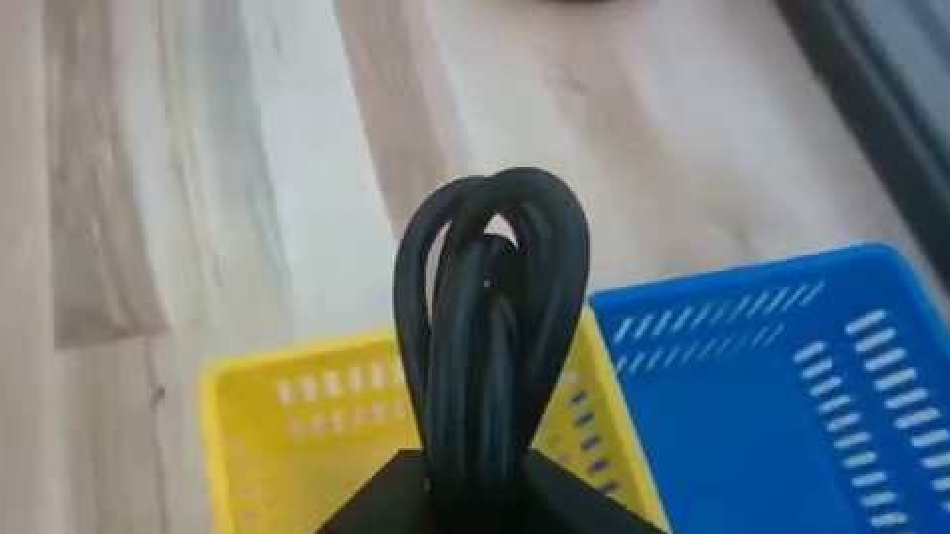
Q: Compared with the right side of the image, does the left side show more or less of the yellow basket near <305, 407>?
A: more
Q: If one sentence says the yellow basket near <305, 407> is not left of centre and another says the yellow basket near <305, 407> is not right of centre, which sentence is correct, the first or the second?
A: the second
